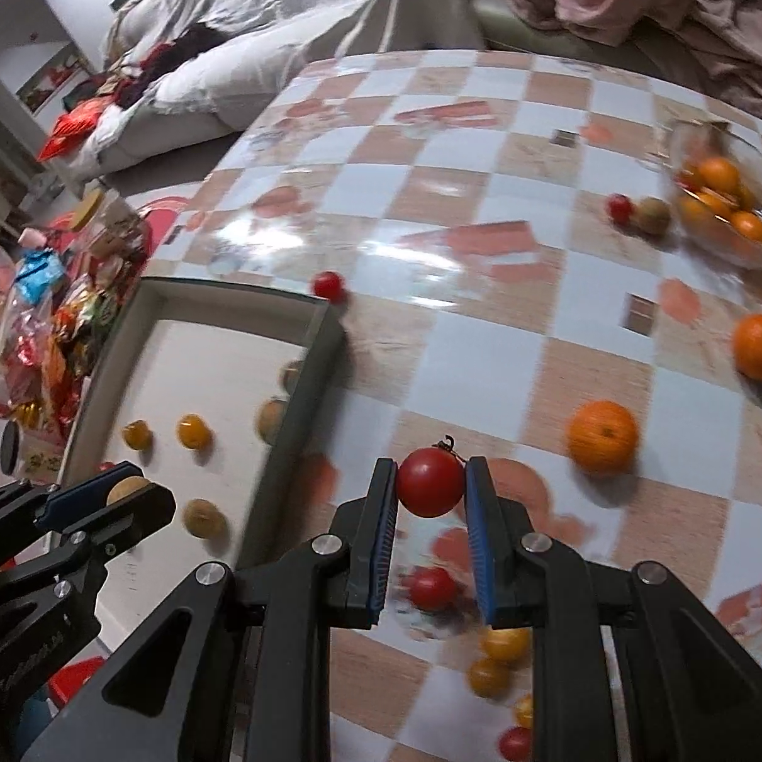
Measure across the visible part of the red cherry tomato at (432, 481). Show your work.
Actual span ≈ 2.1 cm
Endpoints: (417, 449), (447, 512)
Apparent span = √((447 − 417)² + (512 − 449)²) = 70 px
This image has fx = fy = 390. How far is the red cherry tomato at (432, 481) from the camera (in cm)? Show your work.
Depth = focal length × actual span / apparent span = 390 × 2.1 / 70 = 11.7 cm
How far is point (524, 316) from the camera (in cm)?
21.8
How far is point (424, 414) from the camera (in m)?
0.209
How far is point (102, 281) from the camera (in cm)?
54.3
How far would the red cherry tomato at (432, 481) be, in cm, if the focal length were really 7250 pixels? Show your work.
Depth = focal length × actual span / apparent span = 7250 × 2.1 / 70 = 217.5 cm
